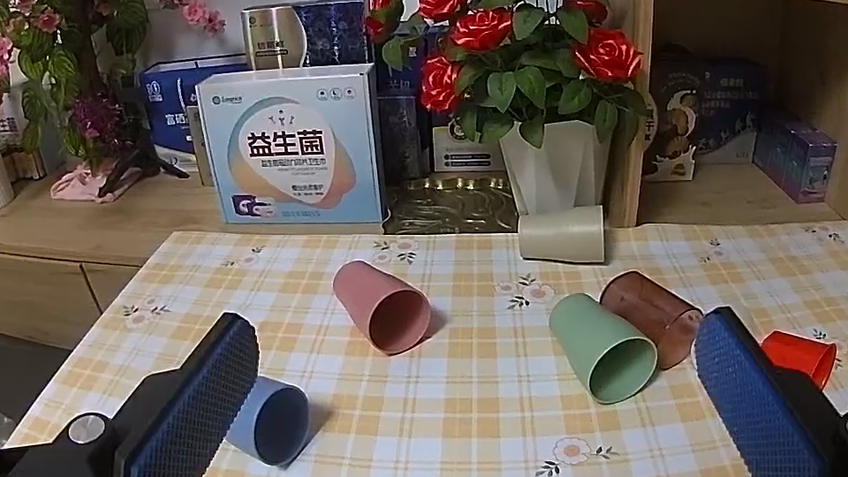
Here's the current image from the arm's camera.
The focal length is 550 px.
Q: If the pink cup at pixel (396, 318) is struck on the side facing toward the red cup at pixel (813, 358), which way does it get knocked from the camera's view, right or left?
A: left
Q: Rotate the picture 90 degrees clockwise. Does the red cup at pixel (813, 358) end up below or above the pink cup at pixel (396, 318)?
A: below
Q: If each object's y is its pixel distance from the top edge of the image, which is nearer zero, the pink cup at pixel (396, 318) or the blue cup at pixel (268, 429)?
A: the pink cup
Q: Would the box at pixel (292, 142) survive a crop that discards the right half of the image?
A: yes
